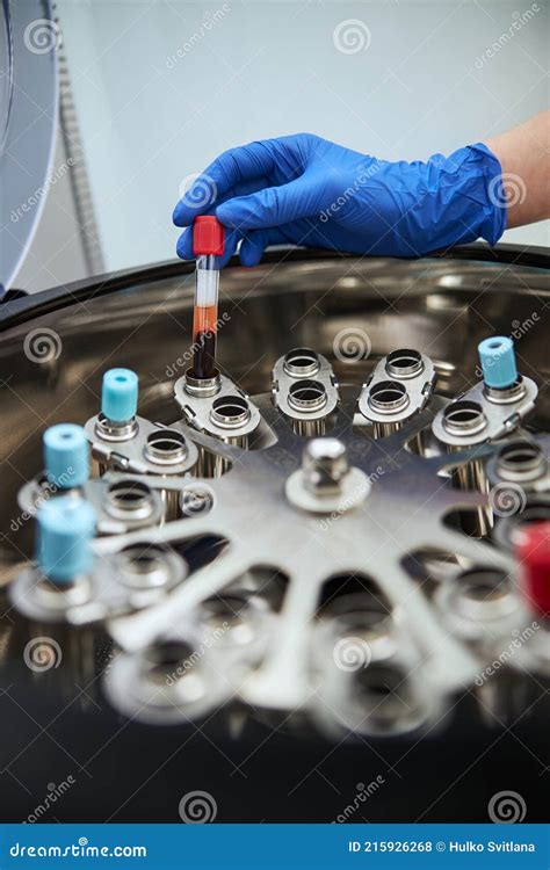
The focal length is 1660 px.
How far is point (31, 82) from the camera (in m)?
1.046
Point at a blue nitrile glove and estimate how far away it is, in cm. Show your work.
Pixel: (344, 198)
Opposite edges: (183, 198), (501, 201)
Apparent size = sqrt((501 - 183)^2 + (201 - 198)^2) = 318 px
True size ≈ 18.7 cm
Distance from the camera = focal length * true size / apparent size = 1660 * 18.7 / 318 = 97.6 cm
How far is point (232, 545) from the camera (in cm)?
80.7
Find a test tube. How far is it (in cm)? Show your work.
Pixel: (205, 292)
Opposite edges: (202, 379), (209, 215)
Apparent size = sqrt((209 - 202)^2 + (379 - 215)^2) = 164 px
True size ≈ 9.1 cm
Distance from the camera = focal length * true size / apparent size = 1660 * 9.1 / 164 = 92.1 cm
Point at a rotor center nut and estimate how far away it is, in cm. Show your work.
Pixel: (324, 465)
Opposite edges: (321, 494), (327, 439)
Apparent size = sqrt((327 - 321)^2 + (494 - 439)^2) = 55 px
True size ≈ 2.7 cm
Distance from the camera = focal length * true size / apparent size = 1660 * 2.7 / 55 = 81.5 cm
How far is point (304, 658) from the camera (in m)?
0.765
